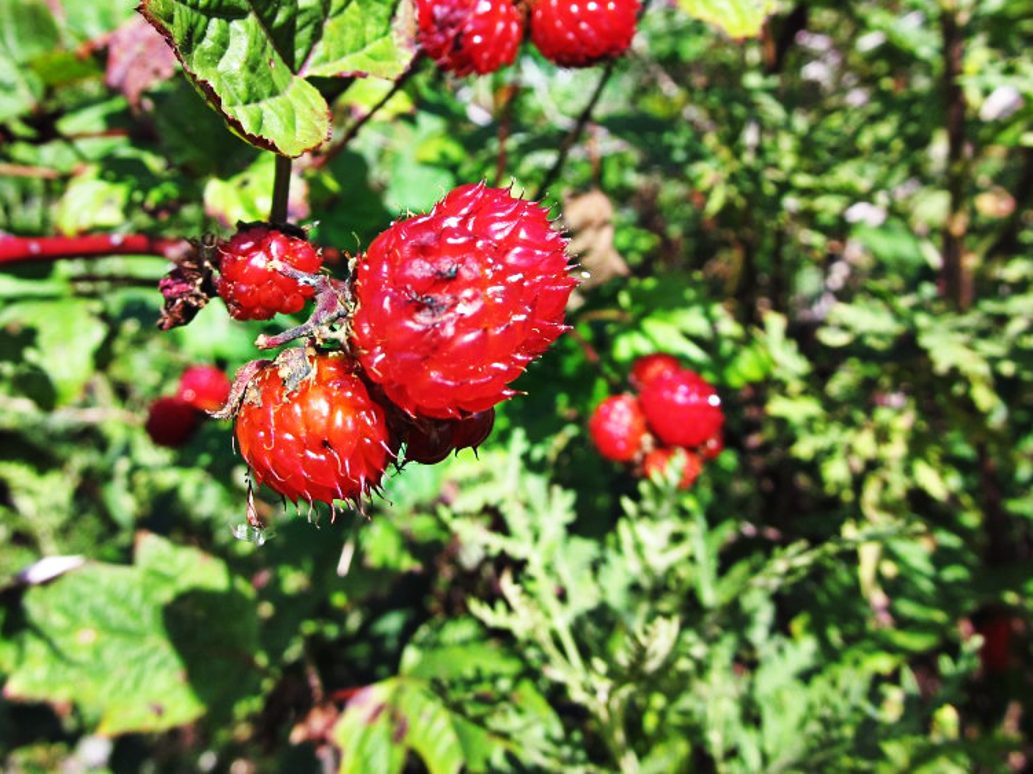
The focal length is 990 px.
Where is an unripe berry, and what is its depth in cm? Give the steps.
Location: (315, 430)
Opposite edges: (245, 393), (385, 469)
Span in pixels = sqrt((385 - 245)^2 + (469 - 393)^2) = 159 px
True span: about 1.3 cm
Depth = focal length * true span / span in pixels = 990 * 1.3 / 159 = 8.1 cm
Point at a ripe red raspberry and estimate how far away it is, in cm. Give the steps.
Location: (458, 300)
Opposite edges: (383, 389), (539, 206)
Span in pixels = sqrt((539 - 383)^2 + (389 - 206)^2) = 240 px
True span: about 1.9 cm
Depth = focal length * true span / span in pixels = 990 * 1.9 / 240 = 7.8 cm
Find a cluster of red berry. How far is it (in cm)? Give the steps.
Location: (389, 340)
Opposite edges: (234, 429), (564, 238)
Span in pixels = sqrt((564 - 234)^2 + (429 - 238)^2) = 381 px
True span: about 3.0 cm
Depth = focal length * true span / span in pixels = 990 * 3.0 / 381 = 7.8 cm
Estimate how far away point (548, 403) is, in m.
0.143
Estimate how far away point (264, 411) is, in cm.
8.0
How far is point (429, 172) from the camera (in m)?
0.152
